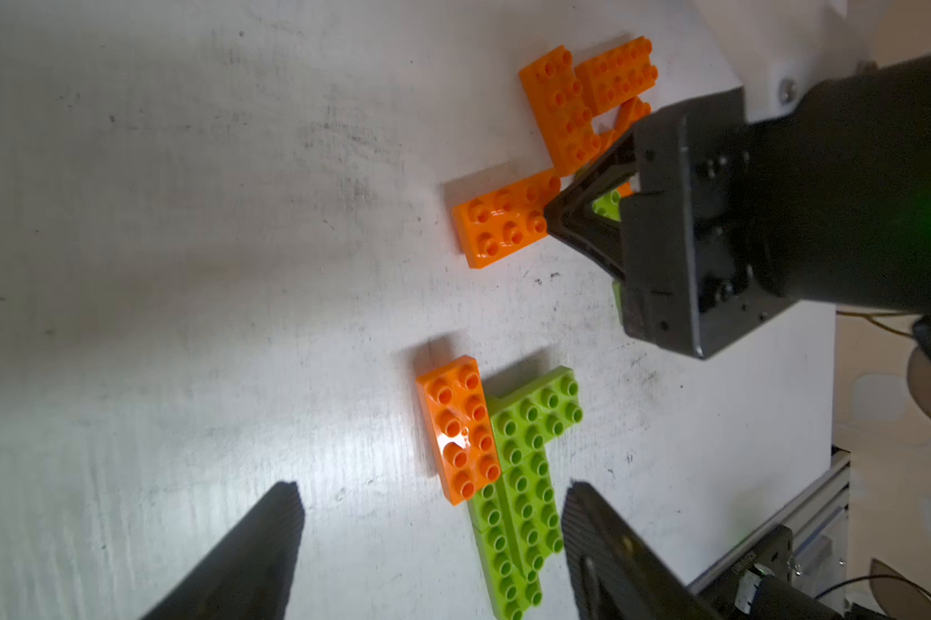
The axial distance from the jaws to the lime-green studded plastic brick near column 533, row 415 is 9.0 cm.
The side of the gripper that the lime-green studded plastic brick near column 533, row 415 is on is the right.
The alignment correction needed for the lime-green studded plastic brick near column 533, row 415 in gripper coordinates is 5.5 cm right and 6.1 cm down.
